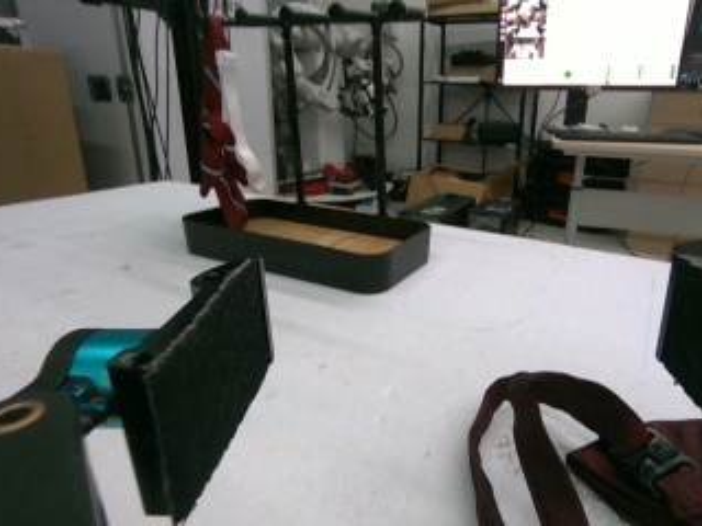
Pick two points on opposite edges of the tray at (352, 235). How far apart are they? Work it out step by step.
True size: about 20.0 cm
Edge pixels: (184, 224), (424, 262)
Size in pixels = sqrt((424 - 184)^2 + (262 - 224)^2) = 243 px
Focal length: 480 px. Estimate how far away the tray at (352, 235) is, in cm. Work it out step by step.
Depth = focal length * true size / size in pixels = 480 * 20.0 / 243 = 39.5 cm
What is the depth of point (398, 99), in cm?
339.2
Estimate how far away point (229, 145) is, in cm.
38.2
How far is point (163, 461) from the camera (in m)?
0.060
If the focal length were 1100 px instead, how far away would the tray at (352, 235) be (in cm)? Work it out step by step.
Depth = focal length * true size / size in pixels = 1100 * 20.0 / 243 = 90.5 cm
